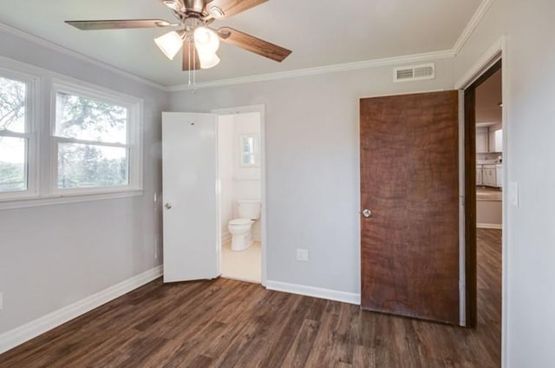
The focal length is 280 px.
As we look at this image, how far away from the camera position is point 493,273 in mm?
3422

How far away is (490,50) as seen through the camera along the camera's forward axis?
1.65m

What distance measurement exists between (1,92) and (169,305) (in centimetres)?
221

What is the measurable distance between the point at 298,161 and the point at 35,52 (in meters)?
2.41

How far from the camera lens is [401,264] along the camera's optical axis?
2.46 meters

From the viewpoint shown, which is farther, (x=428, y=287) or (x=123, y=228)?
(x=123, y=228)

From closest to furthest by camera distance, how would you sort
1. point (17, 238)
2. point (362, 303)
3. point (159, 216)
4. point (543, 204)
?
point (543, 204), point (17, 238), point (362, 303), point (159, 216)

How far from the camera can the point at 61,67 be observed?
7.80 feet

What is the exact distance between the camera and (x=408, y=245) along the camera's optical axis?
2.43 meters

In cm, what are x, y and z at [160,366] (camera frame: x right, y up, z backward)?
(-78, -122, -185)

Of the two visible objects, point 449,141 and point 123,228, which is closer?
point 449,141

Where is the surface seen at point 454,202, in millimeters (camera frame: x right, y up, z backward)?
(1477, -155, -2299)

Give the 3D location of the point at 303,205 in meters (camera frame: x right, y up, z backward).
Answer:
(0.27, -0.23, -2.92)

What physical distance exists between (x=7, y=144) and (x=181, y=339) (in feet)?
6.51

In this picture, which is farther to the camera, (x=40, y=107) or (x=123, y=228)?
(x=123, y=228)

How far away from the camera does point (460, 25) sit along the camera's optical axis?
200 cm

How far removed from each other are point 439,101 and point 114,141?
3151 mm

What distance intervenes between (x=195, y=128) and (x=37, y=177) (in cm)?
152

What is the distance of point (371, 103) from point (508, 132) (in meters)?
1.17

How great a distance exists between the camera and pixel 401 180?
242 centimetres

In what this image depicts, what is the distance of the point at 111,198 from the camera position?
9.27 feet

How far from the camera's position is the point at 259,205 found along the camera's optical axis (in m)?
4.65

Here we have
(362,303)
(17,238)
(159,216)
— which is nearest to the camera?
(17,238)
